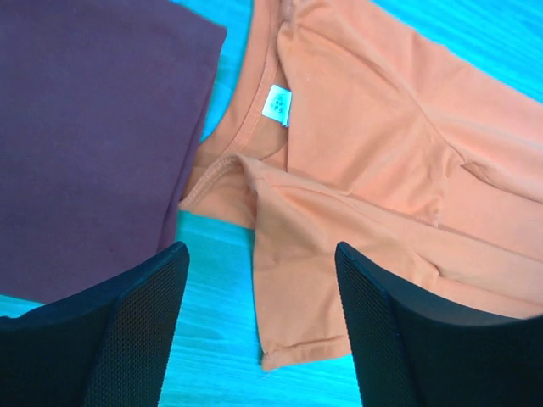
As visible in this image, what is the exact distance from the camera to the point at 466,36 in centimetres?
31.9

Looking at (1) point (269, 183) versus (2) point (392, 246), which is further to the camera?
(2) point (392, 246)

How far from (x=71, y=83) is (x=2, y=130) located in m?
0.048

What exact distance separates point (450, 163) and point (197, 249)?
24.9 cm

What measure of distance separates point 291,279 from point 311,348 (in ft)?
0.225

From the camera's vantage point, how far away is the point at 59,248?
211mm

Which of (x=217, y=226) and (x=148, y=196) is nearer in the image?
(x=148, y=196)

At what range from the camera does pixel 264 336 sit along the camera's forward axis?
0.292 metres

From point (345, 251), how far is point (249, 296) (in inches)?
6.96

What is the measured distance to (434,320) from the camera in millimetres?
62

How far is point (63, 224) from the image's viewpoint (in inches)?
8.26

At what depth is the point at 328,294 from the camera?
303 mm

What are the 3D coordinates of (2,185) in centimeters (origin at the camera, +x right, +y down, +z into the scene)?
(-16.3, -1.3, 19.7)

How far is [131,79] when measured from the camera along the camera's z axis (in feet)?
0.698

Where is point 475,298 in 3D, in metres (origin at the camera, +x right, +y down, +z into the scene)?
(0.209, 0.094, 0.341)

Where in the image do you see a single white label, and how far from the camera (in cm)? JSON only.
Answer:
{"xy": [277, 103], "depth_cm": 27.6}

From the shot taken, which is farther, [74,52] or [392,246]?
[392,246]

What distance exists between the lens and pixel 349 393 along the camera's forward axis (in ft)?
1.040
